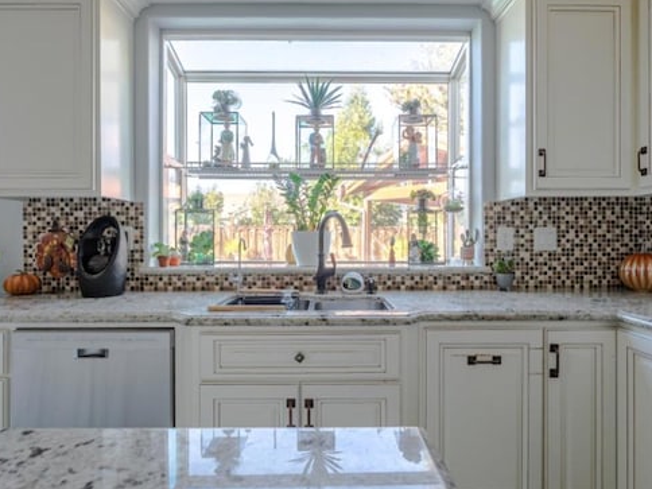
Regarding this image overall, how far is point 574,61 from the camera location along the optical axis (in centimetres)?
215

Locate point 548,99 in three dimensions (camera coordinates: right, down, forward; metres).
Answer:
(0.99, -0.65, 2.15)

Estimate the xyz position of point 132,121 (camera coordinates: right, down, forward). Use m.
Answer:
(-1.01, -0.64, 2.44)

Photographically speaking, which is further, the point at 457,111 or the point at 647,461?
the point at 457,111

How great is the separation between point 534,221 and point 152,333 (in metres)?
1.95

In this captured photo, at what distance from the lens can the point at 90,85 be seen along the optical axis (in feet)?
6.74

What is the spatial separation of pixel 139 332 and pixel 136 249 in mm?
794

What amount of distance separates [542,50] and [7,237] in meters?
2.77

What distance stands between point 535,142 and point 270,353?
148 centimetres

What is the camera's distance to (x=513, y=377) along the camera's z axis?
187 centimetres

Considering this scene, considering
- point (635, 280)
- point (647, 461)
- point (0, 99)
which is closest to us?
point (647, 461)

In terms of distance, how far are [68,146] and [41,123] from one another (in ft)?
0.50

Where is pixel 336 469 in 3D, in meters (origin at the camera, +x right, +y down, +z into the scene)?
(0.01, 0.27, 0.57)

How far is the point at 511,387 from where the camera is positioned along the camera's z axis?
1.87 metres

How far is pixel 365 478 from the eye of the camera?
0.55m

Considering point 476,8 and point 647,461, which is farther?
point 476,8

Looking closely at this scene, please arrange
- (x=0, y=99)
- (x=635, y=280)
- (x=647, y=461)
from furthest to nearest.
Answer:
(x=635, y=280) > (x=0, y=99) > (x=647, y=461)

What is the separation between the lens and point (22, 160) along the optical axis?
205cm

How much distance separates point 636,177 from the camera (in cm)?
216

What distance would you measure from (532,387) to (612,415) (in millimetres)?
315

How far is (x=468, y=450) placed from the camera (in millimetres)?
1875

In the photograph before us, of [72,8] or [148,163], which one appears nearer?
[72,8]

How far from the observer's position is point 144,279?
2.46m
